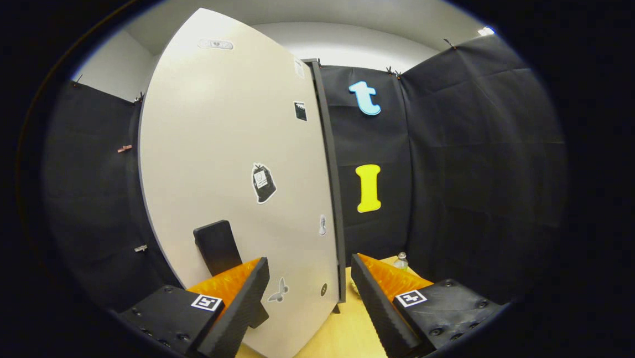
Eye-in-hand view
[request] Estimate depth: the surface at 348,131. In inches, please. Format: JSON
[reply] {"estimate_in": 36.0}
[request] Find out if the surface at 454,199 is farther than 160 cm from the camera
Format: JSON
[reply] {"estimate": false}
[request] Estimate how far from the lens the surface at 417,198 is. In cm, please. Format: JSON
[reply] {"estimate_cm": 92.5}
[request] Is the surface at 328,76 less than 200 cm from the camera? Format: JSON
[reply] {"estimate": true}
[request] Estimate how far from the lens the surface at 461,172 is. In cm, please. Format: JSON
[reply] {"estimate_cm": 66.7}
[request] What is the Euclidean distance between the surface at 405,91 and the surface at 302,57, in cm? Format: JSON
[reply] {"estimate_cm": 69.3}
